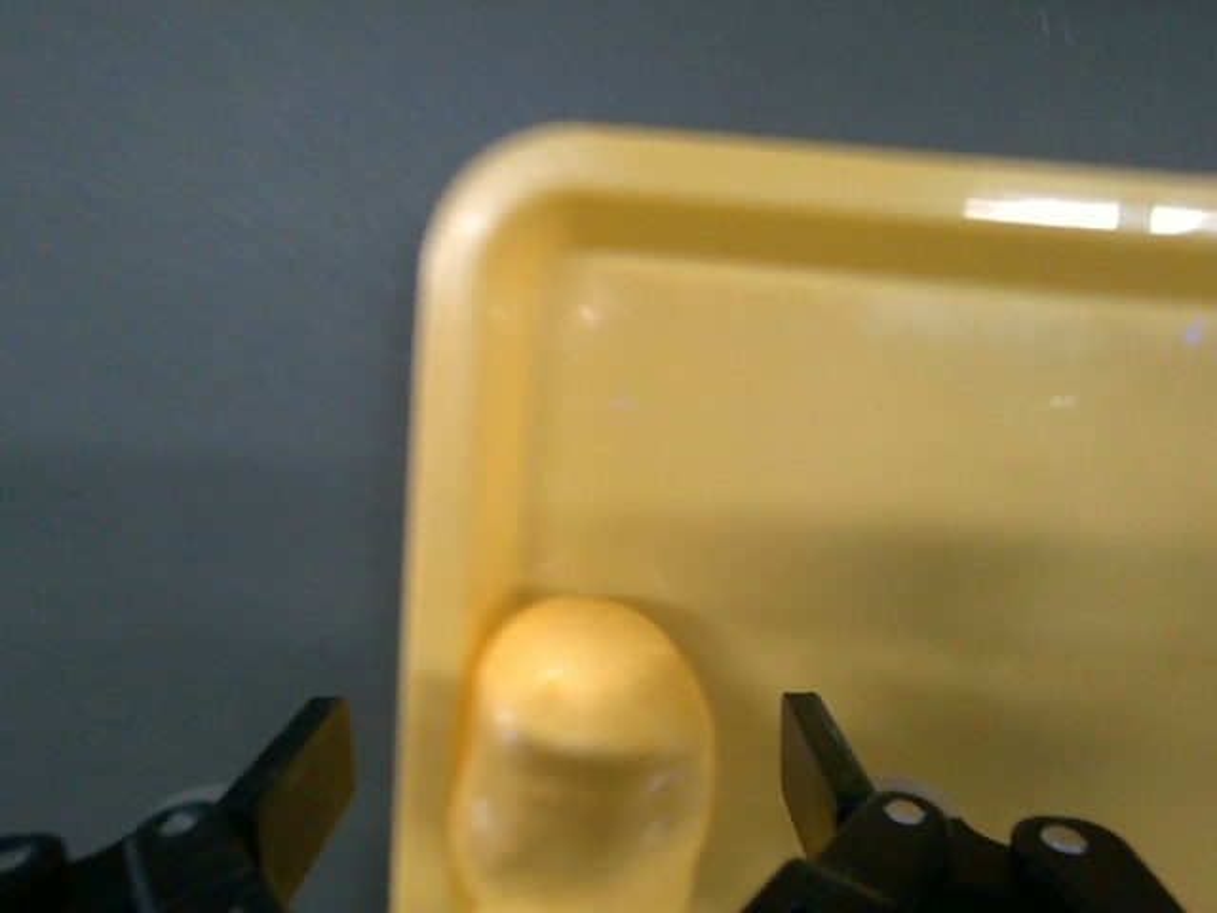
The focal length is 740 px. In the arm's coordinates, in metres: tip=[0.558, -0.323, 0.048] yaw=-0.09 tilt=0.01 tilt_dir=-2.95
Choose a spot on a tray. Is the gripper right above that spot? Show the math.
Tray: pixel (860, 413)
Where the gripper would land: (570, 731)
Gap right in the image ≈ 0.081 m
Gap up in the image ≈ 0.071 m
Image right, in the arm's axes = (cos(yaw), sin(yaw)) = (cos(-0.09), sin(-0.09)) = (0.996, -0.090)
Image up, in the arm's axes = (-sin(yaw), cos(yaw)) = (0.090, 0.996)
Move = gap right × image right + gap up × image up = 0.081 × (0.996, -0.090) + 0.071 × (0.090, 0.996) = (0.087, 0.063) m
Target = tip + move = (0.558, -0.323) + (0.087, 0.063) = (0.645, -0.260) m
Length of the move = √(0.087² + 0.063²) = 0.107 m
Lined up (within 0.02 m)? 0.107 ≥ 0.02, so no
